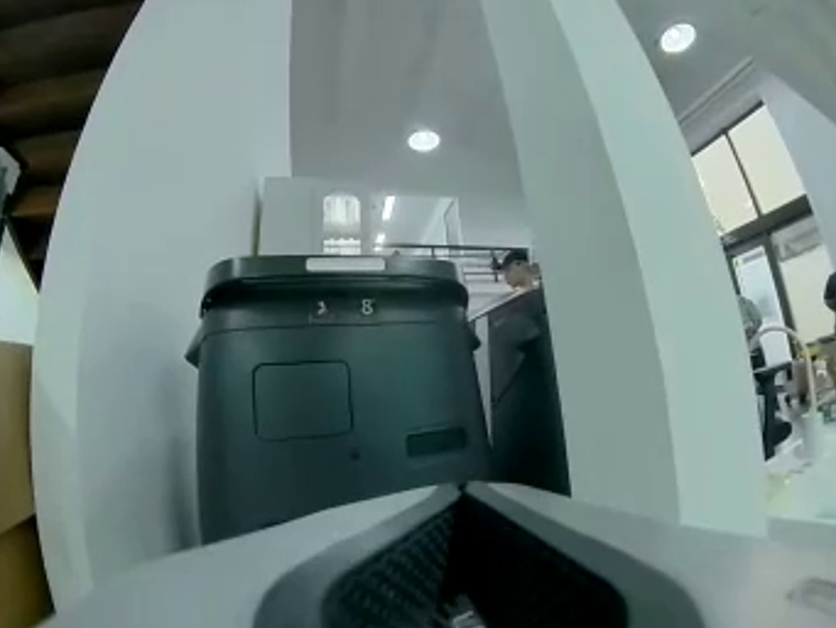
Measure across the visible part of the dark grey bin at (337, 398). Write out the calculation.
Physical size ≈ 48.9 cm
Edges: (200, 401), (474, 378)
Size in pixels = sqrt((474 - 200)^2 + (401 - 378)^2) = 275 px
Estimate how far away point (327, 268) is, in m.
0.572
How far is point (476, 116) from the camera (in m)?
5.194
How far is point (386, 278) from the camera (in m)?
0.627
